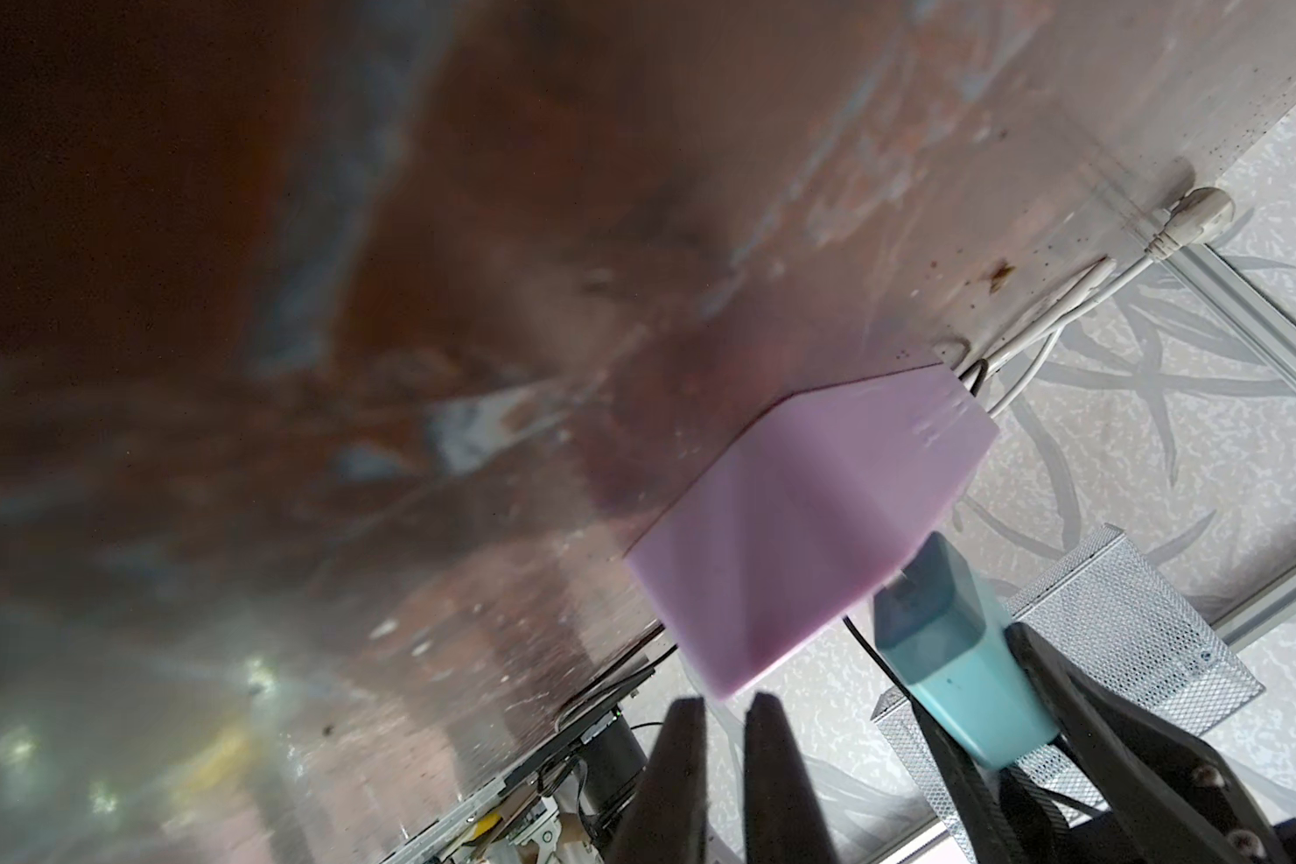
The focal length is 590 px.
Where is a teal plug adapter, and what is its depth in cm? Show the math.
Pixel: (951, 661)
Opposite edges: (909, 695), (1007, 626)
Apparent size = √((1007 - 909)² + (695 - 626)²) = 120 px
Actual size ≈ 3.1 cm
Depth = focal length · actual size / apparent size = 590 · 3.1 / 120 = 15.2 cm
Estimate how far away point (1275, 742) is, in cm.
65.4
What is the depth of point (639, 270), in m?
0.041
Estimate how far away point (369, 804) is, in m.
0.148
